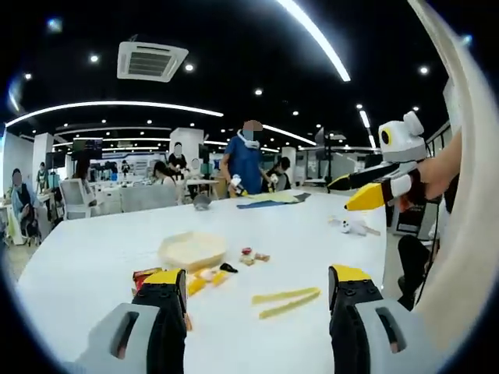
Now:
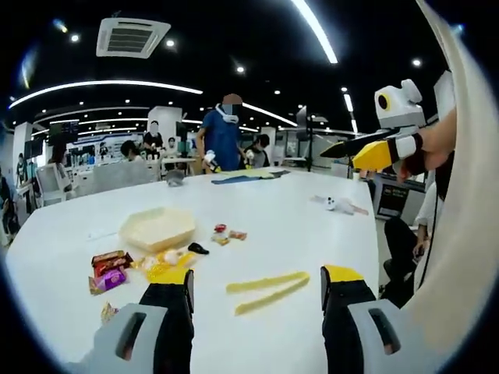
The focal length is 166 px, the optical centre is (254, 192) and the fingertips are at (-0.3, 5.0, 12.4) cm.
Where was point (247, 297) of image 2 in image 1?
[268, 307]
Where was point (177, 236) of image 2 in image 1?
[211, 257]
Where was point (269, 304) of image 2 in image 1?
[285, 312]
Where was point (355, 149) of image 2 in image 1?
[359, 184]
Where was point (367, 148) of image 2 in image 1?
[362, 190]
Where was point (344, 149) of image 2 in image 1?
[349, 183]
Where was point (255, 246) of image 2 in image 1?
[277, 266]
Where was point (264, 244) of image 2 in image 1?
[285, 264]
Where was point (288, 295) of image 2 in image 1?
[301, 305]
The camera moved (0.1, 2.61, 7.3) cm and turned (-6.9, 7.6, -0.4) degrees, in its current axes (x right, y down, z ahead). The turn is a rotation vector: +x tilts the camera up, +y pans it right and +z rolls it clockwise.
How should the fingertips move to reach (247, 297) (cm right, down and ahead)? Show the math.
Match in image 1: (268, 307)
Lens distortion: too large to triangulate
Depth by eye: about 21.3 cm
Right of the camera: about -1.0 cm
Down from the camera: about 15.9 cm
From the fingertips = (right, down, depth) - fingertips = (-1.0, 15.9, 21.3) - (-0.3, 5.0, 12.4) = (-0.7, 10.9, 8.9) cm
Between the fingers? no
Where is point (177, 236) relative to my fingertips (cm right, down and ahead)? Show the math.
Match in image 1: (211, 257)
Lens distortion: too large to triangulate
Depth by eye: about 31.7 cm
Right of the camera: about -16.3 cm
Down from the camera: about 9.4 cm
From the fingertips = (right, down, depth) - fingertips = (-16.3, 9.4, 31.7) - (-0.3, 5.0, 12.4) = (-16.0, 4.4, 19.3) cm
Between the fingers? no
